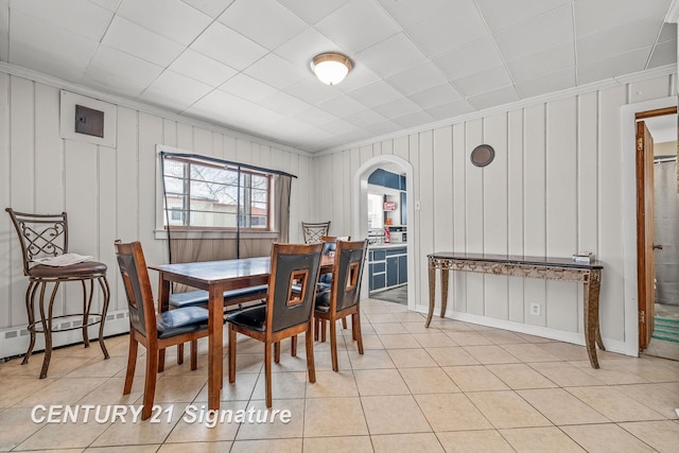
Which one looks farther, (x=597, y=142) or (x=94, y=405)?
(x=597, y=142)

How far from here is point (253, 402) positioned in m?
1.93

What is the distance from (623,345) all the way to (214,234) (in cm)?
441

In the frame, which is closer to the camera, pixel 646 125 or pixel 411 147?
pixel 646 125

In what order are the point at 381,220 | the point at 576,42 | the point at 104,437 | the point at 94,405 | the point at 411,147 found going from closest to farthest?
the point at 104,437
the point at 94,405
the point at 576,42
the point at 411,147
the point at 381,220

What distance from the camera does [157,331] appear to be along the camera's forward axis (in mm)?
1809

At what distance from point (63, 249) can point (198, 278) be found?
74.0 inches

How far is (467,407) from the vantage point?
1.87m

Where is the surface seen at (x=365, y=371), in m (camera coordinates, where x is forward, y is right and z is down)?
(2.36, 0.20, 1.13)

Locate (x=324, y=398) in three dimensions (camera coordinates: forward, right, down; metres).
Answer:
(1.98, -0.10, 1.13)

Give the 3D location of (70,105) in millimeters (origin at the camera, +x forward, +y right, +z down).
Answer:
(2896, -2575, -1158)

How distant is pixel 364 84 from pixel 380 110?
684 mm

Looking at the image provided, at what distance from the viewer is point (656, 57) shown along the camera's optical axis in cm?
243

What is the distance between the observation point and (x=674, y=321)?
11.7ft

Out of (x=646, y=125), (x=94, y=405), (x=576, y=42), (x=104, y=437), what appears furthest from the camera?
(x=646, y=125)

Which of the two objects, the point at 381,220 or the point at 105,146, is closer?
the point at 105,146

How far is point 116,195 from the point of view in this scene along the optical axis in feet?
10.5

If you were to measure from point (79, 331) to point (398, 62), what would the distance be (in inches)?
152

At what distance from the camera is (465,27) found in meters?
2.10

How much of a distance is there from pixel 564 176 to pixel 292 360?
10.4 ft

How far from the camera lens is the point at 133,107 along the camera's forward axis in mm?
3281

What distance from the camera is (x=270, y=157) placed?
15.5 feet

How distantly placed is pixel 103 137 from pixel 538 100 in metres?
4.51
